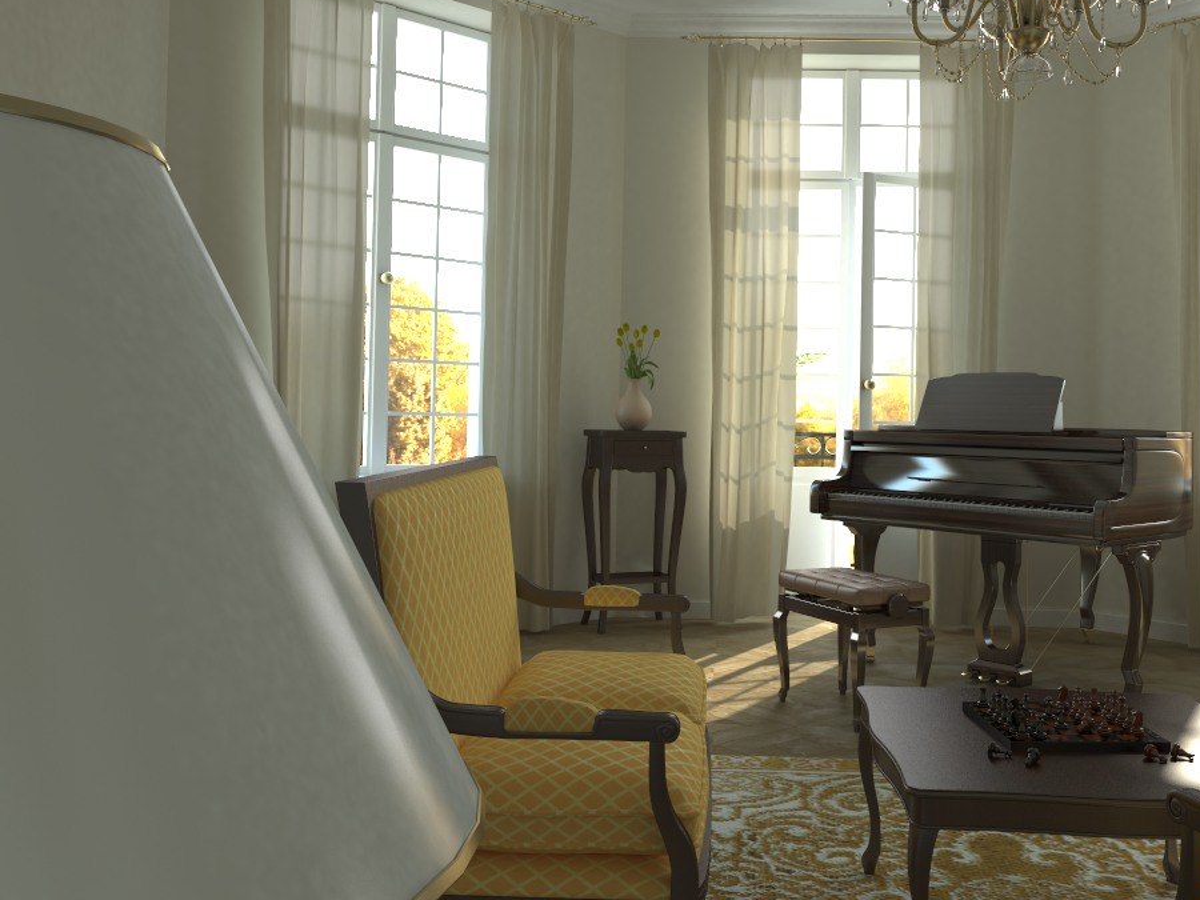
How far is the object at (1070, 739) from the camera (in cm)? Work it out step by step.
Opposite edges: (962, 712), (1170, 748)
Real size ~ 49.7 cm
Size in pixels = sqrt((1170 - 962)**2 + (748 - 712)**2) = 211 px
Focal length ~ 1180 px
Distance = focal length * real size / size in pixels = 1180 * 49.7 / 211 = 277.9 cm
